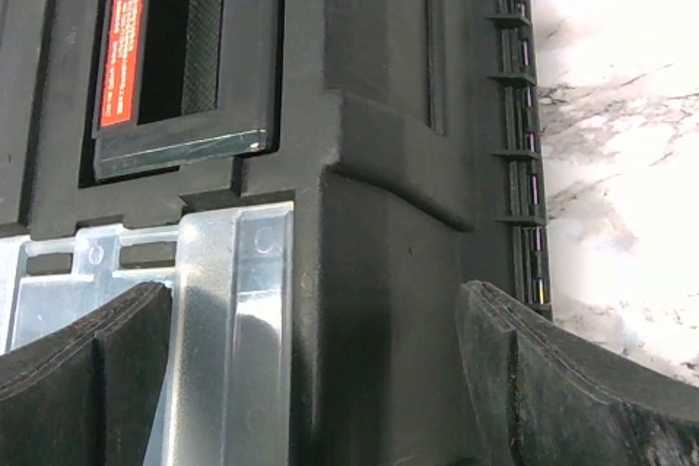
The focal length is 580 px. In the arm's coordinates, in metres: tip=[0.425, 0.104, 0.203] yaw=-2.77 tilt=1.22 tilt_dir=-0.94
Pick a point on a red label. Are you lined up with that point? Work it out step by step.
Red label: pixel (126, 12)
Where the gripper would land, going straight down: (316, 295)
Offset right in the picture ≈ -0.062 m
Offset up in the picture ≈ 0.096 m
Picture right, in the arm's axes = (cos(yaw), sin(yaw)) = (cos(-2.77), sin(-2.77)) = (-0.932, -0.363)
Picture up, in the arm's axes = (-sin(yaw), cos(yaw)) = (0.363, -0.932)
Move = offset right × picture right + offset up × picture up = -0.062 × (-0.932, -0.363) + 0.096 × (0.363, -0.932) = (0.093, -0.067) m
Goal = tip + move = (0.425, 0.104) + (0.093, -0.067) = (0.518, 0.037) m
Distance to move = √(0.093² + (-0.067)²) = 0.115 m
Lined up (within 0.02 m)? 0.115 ≥ 0.02, so no
